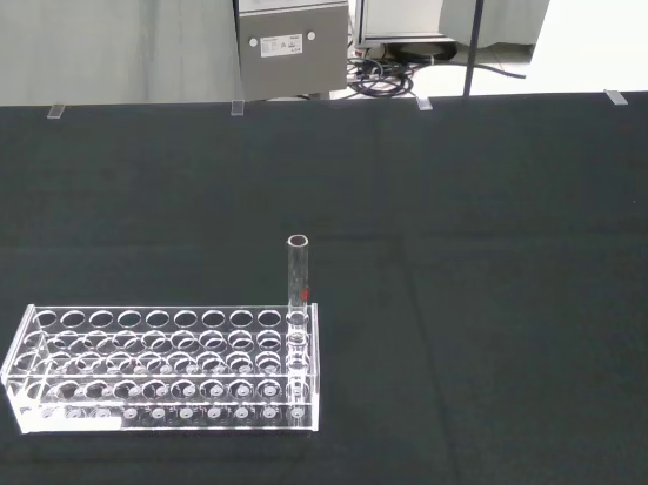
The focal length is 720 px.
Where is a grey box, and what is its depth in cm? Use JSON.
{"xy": [293, 40], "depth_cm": 172.5}
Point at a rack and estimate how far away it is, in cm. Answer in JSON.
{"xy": [164, 370], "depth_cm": 64.3}
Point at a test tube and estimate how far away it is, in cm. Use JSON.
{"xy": [298, 287], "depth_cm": 57.7}
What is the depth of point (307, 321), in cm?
61.6
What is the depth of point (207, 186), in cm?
88.9
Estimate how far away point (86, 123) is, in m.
1.006
